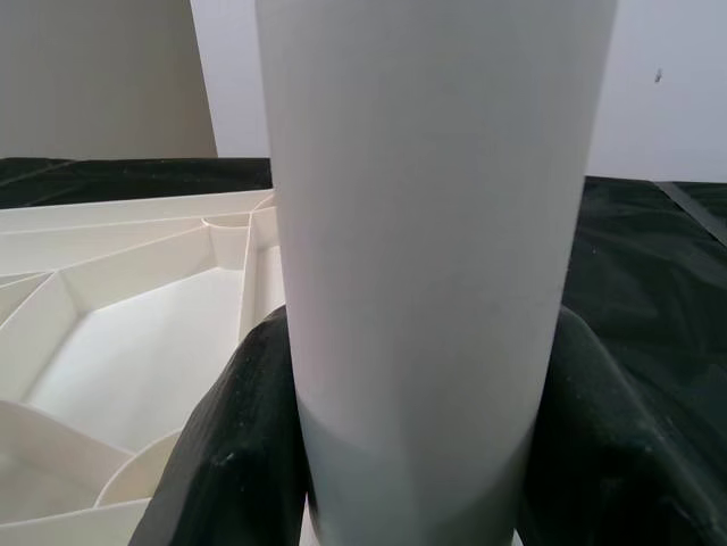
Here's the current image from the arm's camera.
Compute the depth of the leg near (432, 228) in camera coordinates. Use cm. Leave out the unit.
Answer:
5.1
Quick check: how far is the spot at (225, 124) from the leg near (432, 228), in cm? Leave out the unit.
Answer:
61.9
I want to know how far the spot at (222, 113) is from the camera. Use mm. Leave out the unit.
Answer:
606
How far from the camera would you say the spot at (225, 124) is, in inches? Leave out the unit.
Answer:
24.0
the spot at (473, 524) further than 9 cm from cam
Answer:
no
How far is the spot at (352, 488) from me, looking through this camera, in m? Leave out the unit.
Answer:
0.061
